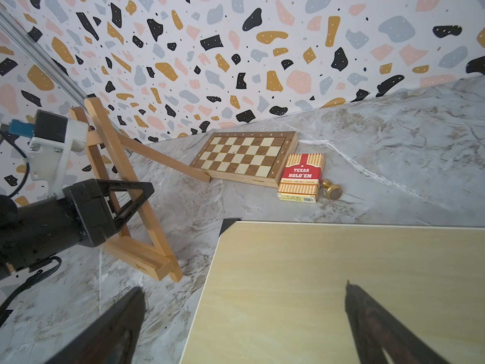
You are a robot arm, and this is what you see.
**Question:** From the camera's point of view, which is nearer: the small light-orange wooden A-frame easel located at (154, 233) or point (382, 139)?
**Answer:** small light-orange wooden A-frame easel located at (154, 233)

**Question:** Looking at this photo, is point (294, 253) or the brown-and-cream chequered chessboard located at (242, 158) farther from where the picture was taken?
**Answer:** brown-and-cream chequered chessboard located at (242, 158)

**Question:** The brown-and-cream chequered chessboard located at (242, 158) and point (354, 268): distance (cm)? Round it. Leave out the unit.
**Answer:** 28

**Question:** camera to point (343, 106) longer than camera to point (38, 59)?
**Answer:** no

